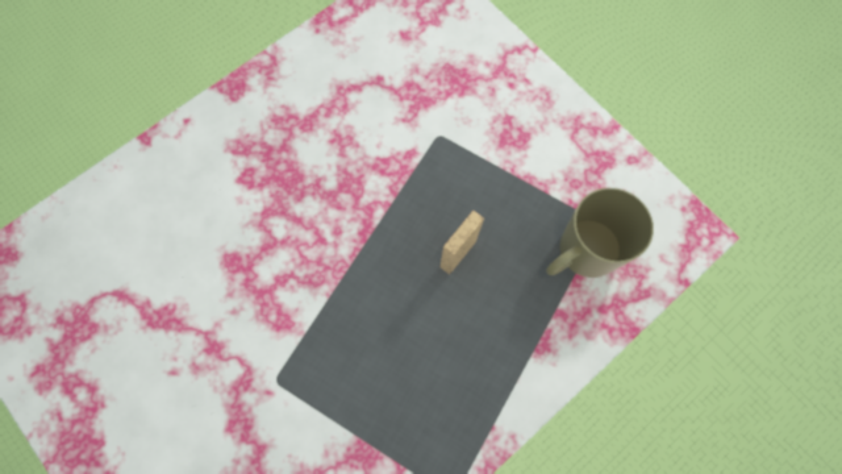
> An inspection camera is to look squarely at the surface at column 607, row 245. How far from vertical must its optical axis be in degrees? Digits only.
0
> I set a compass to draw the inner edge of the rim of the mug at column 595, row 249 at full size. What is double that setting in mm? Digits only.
78
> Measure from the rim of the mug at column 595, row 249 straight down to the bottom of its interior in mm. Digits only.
85
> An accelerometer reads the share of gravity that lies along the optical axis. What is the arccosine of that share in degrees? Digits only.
18
